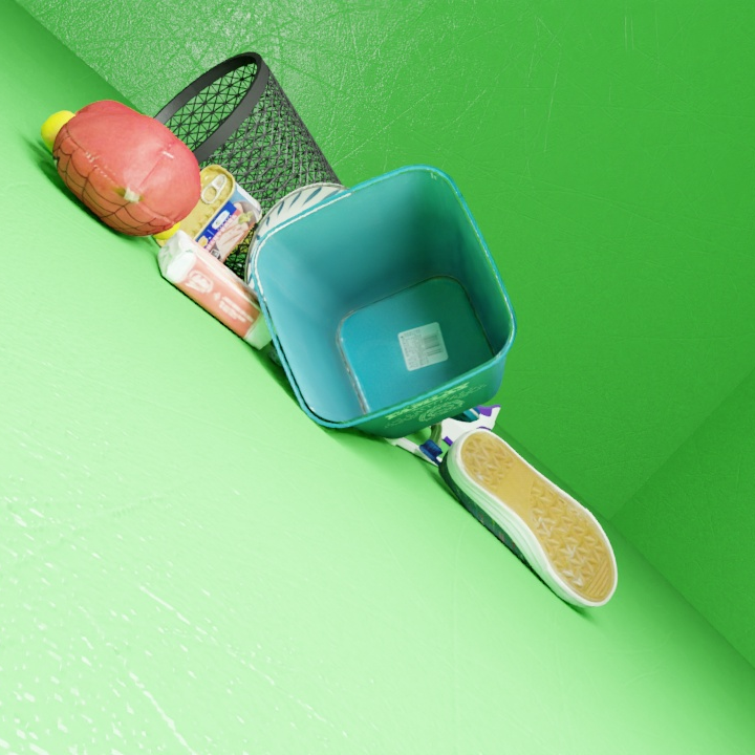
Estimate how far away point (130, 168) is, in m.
0.816
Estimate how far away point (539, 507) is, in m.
0.995
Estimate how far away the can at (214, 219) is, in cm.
97.1
